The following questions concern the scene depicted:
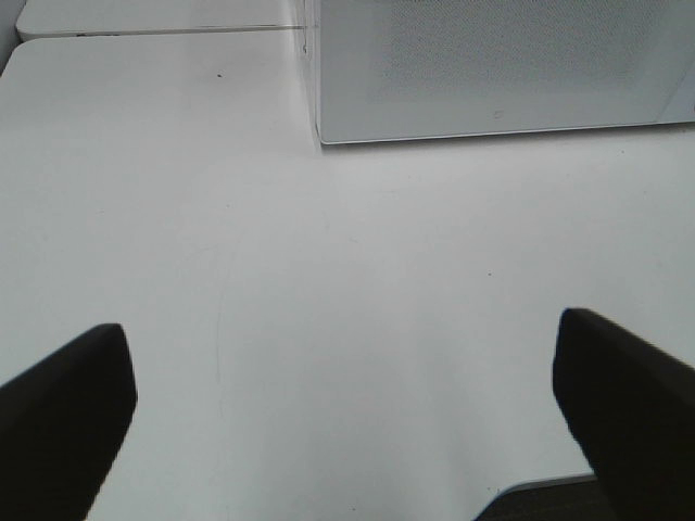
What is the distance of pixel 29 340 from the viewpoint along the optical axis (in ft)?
1.29

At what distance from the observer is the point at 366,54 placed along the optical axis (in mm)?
456

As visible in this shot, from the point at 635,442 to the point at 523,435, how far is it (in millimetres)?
289

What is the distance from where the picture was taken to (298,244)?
46.0 centimetres

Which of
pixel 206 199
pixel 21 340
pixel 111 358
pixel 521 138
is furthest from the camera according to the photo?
pixel 521 138

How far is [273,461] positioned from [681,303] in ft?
1.10

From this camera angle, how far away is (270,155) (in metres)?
0.54

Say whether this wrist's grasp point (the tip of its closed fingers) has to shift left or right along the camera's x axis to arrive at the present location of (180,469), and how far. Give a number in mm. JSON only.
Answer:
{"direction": "left", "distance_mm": 102}

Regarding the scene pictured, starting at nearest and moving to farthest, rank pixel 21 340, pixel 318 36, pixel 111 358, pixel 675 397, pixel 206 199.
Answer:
pixel 675 397
pixel 111 358
pixel 21 340
pixel 318 36
pixel 206 199

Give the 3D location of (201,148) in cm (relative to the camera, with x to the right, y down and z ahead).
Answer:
(-14.5, -8.9, 54.2)

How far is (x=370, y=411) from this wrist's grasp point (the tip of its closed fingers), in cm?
25.8

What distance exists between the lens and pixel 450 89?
0.49 metres

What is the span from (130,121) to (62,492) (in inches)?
20.91

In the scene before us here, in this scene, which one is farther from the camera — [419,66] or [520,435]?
[419,66]

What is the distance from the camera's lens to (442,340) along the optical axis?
40.1 cm

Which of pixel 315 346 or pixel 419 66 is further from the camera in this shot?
pixel 419 66

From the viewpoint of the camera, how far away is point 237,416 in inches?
14.13

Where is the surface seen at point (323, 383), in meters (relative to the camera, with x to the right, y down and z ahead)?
(-0.016, 0.103, 0.375)

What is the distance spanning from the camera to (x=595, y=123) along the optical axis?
548mm

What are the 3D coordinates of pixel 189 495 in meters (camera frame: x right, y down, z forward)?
(-0.094, 0.156, 0.326)

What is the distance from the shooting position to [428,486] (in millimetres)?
332

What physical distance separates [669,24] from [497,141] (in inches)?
6.85

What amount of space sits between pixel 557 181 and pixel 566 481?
283 millimetres

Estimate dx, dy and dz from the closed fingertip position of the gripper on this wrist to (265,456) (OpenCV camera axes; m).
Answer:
(-0.051, 0.107, 0.221)

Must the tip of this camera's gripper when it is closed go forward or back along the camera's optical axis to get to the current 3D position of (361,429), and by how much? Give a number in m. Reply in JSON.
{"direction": "forward", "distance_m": 0.234}

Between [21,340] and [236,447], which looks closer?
[236,447]

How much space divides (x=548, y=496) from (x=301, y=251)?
9.90 inches
